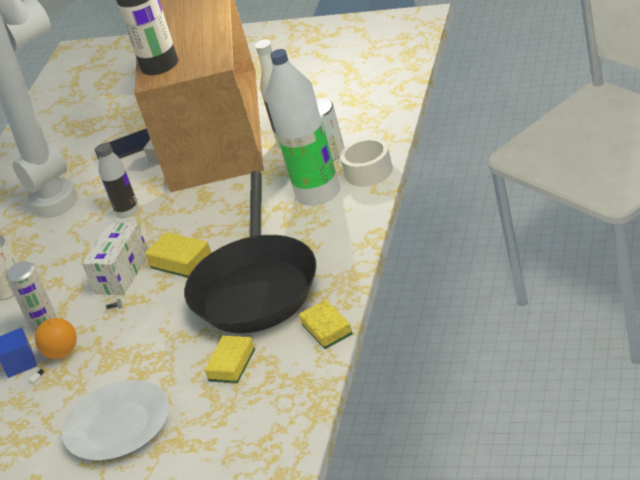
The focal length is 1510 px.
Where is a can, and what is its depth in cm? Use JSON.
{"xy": [30, 294], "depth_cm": 265.7}
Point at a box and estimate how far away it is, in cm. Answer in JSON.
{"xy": [115, 259], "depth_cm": 271.9}
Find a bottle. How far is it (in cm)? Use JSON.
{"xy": [116, 182], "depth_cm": 290.0}
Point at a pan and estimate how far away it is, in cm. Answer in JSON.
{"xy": [252, 277], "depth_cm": 269.8}
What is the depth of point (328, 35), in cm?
333.8
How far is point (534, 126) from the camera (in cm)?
372.4
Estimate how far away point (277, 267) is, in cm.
270.4
